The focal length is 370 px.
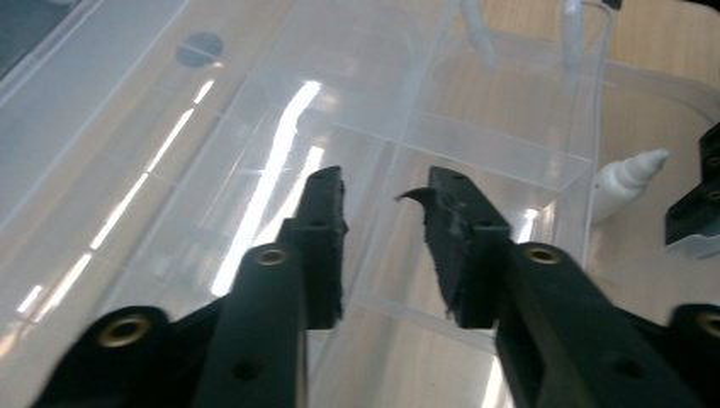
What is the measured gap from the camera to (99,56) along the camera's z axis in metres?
0.382

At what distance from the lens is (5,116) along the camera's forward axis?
0.351 m

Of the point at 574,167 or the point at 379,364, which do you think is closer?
the point at 379,364

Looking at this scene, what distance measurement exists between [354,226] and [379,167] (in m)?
0.060

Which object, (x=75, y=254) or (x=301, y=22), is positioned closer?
(x=75, y=254)

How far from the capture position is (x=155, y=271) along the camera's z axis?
0.286 meters

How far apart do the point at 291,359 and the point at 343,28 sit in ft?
1.321

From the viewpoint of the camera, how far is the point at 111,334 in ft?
0.195

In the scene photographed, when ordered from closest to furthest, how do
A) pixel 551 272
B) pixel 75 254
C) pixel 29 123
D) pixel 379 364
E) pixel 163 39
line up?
pixel 551 272, pixel 379 364, pixel 75 254, pixel 29 123, pixel 163 39

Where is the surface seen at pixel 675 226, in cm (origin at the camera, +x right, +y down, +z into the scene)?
(18.8, 1.4, 21.8)

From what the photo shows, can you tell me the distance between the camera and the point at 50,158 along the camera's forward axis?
1.086ft

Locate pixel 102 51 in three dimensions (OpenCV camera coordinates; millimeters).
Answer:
(-271, -160, 385)

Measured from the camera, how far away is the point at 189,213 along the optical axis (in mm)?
306

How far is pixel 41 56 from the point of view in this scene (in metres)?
0.380

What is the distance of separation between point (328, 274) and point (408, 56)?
0.341 m

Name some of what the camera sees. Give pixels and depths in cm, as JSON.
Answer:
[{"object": "small white dropper bottle", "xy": [624, 177], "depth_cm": 24.5}]

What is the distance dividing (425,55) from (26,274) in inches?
15.72

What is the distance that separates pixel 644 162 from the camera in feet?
0.757
